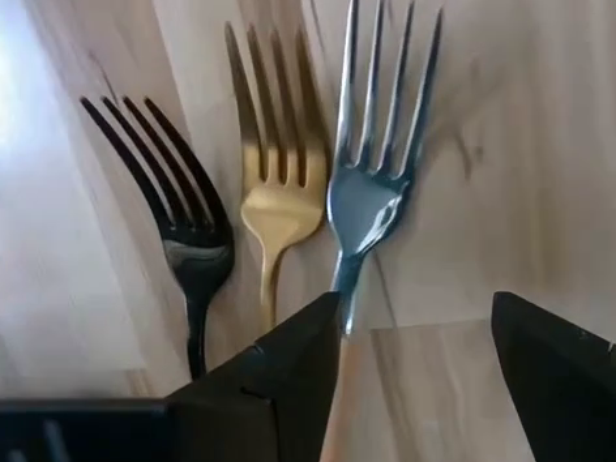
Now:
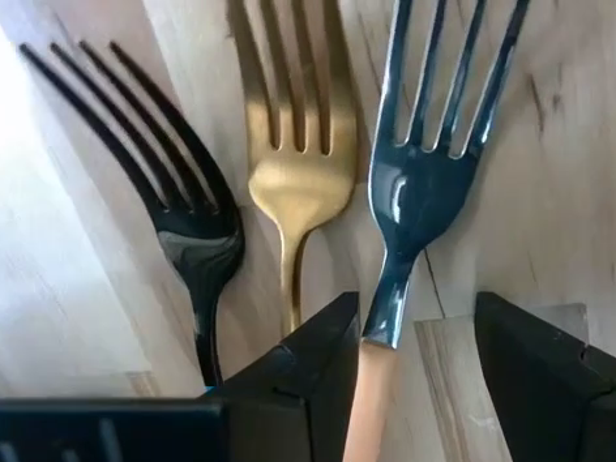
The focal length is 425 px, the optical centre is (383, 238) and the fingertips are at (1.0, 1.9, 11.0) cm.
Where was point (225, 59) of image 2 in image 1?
[228, 114]
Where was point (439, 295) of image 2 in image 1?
[391, 306]
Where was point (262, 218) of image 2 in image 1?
[250, 236]
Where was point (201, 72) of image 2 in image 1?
[211, 124]
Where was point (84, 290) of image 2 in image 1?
[98, 296]
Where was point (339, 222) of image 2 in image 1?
[313, 244]
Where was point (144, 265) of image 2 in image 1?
[150, 274]
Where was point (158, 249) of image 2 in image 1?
[163, 260]
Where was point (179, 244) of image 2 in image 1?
[180, 254]
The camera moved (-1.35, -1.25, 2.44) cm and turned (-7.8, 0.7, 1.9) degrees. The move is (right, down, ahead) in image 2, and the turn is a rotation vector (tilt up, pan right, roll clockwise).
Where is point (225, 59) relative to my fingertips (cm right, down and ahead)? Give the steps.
Same point in image 1: (228, 114)
Lens distortion: small
Without the rotation = (228, 114) rotated by (7.8, -0.7, -1.9) degrees = (209, 53)
Disparity in x = 209 − 225 = -16 px
Pixels from centre = 209 − 383 = -174 px
Depth = (focal length × move right − pixels from centre × move ahead) / disparity = (425 × (-1.35) − (-174) × 2.44) / (-16) = (-573.75 − (-424.56)) / (-16) = -149.19 / (-16) = 9.3 cm
Right of the camera = (x − centre x) × depth / focal length = (225 − 383) × 9.3 / 425 = -3.5 cm
Down from the camera = (y − centre y) × depth / focal length = (59 − 238) × 9.3 / 425 = -3.9 cm
Offset = (right, down, depth) − fingertips = (-3.5, -3.9, 9.3) − (1.0, 1.9, 11.0) = (-4.5, -5.8, -1.7) cm
Between the fingers? no
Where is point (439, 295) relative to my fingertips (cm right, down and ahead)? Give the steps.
Same point in image 1: (391, 306)
Lens distortion: small
Without the rotation = (391, 306) rotated by (7.8, -0.7, -1.9) degrees = (387, 247)
Disparity in x = 387 − 439 = -52 px
Pixels from centre = 387 − 383 = 4 px
Depth = (focal length × move right − pixels from centre × move ahead) / disparity = (425 × (-1.35) − 4 × 2.44) / (-52) = (-573.75 − 9.76) / (-52) = -583.51 / (-52) = 11.2 cm
Right of the camera = (x − centre x) × depth / focal length = (439 − 383) × 11.2 / 425 = 1.5 cm
Down from the camera = (y − centre y) × depth / focal length = (295 − 238) × 11.2 / 425 = 1.5 cm
Offset = (right, down, depth) − fingertips = (1.5, 1.5, 11.2) − (1.0, 1.9, 11.0) = (0.5, -0.4, 0.2) cm
Between the fingers? yes
